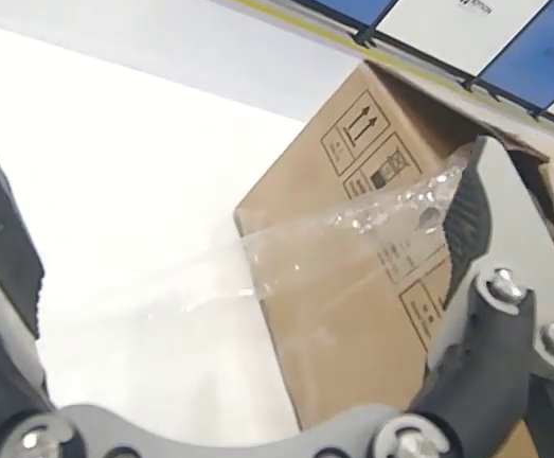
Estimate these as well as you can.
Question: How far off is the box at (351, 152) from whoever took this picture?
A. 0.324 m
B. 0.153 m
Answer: A

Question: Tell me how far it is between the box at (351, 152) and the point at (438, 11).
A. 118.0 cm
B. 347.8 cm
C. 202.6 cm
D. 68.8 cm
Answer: B

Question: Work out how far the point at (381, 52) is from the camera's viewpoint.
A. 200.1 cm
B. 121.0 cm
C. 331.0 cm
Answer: C

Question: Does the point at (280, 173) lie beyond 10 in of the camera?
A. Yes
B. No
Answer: A

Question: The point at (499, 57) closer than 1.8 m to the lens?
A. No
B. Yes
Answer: A

